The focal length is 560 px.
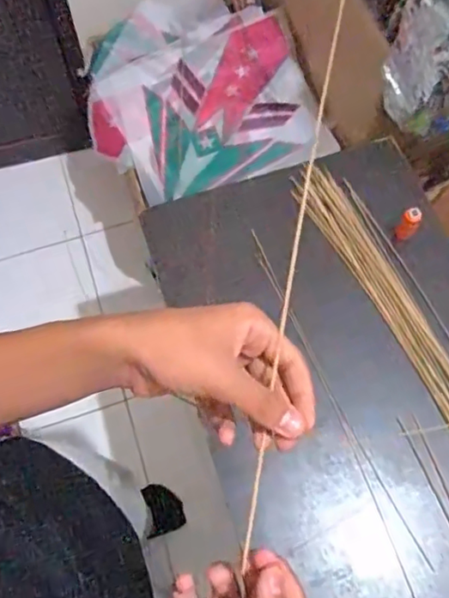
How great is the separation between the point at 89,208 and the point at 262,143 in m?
0.69

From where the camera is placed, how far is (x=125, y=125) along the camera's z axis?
1180 mm

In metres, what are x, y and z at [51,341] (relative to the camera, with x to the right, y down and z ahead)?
(-0.116, 0.026, 0.365)

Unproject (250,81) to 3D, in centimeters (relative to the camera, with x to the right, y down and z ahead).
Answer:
(4.9, -47.8, 119.5)

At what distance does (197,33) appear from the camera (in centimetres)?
122.9

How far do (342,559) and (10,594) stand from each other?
366 mm

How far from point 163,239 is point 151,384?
1.576 feet

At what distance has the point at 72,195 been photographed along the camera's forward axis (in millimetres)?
1619

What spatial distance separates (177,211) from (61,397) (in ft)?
1.57

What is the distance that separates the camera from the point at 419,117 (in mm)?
910

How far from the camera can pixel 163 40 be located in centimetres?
120.2

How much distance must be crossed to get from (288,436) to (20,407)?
0.18m

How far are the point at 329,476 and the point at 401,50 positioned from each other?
64.9 centimetres

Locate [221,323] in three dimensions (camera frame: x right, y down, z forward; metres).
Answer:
(-0.004, 0.014, 0.373)

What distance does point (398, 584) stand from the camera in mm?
631

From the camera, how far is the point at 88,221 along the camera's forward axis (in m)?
1.63

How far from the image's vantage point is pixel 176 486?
3.180 feet

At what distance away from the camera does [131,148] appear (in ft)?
3.86
